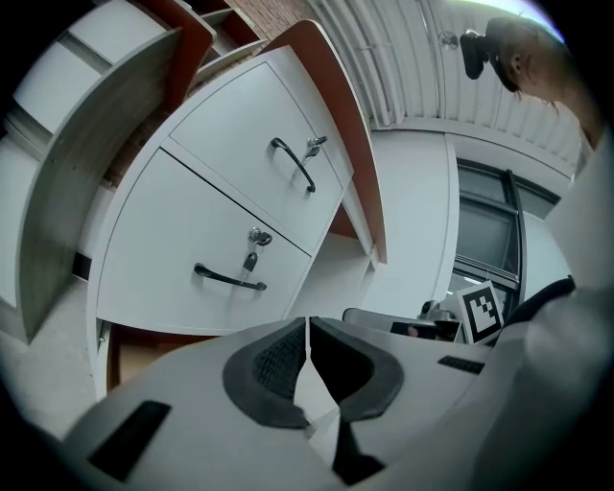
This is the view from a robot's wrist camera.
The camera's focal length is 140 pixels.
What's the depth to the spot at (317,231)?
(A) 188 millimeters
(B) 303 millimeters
B

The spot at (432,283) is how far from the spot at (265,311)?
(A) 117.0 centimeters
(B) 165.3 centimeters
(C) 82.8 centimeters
A

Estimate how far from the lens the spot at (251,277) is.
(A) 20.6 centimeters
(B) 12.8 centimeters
A

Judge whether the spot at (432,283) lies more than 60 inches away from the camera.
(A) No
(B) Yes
A

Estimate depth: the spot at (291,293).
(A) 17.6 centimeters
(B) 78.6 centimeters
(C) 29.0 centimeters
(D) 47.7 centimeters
C

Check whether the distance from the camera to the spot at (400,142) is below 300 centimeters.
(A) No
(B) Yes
B

